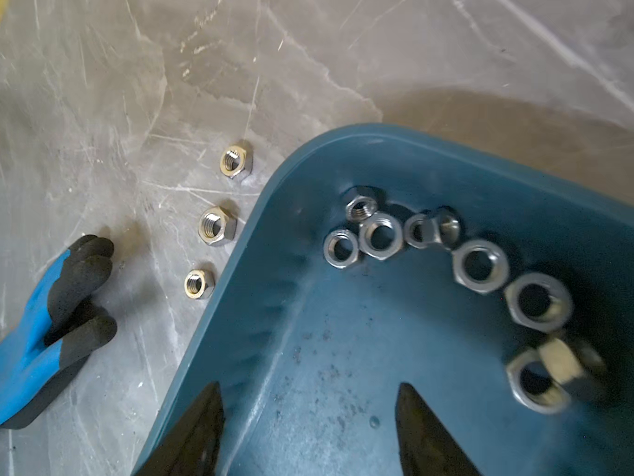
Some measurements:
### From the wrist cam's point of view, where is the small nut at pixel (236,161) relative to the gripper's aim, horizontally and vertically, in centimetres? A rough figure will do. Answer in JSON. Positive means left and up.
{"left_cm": 5, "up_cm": 2}

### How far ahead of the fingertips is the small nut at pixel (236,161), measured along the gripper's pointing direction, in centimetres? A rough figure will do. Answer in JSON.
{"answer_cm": 17}

